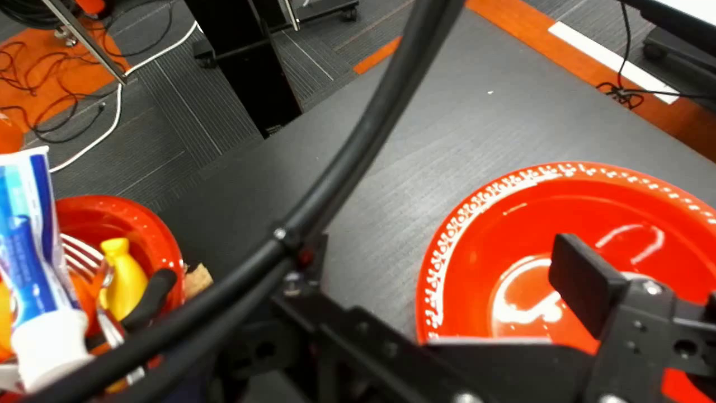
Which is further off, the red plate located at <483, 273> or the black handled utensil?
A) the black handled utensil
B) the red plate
B) the red plate
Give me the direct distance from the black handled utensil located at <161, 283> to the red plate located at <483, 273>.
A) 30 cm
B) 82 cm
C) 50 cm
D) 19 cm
D) 19 cm
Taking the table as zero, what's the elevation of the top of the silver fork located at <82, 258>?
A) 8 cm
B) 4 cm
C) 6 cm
B) 4 cm
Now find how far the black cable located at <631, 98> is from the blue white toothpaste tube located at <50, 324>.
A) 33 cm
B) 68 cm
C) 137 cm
C) 137 cm
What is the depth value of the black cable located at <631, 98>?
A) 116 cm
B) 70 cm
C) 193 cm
A) 116 cm
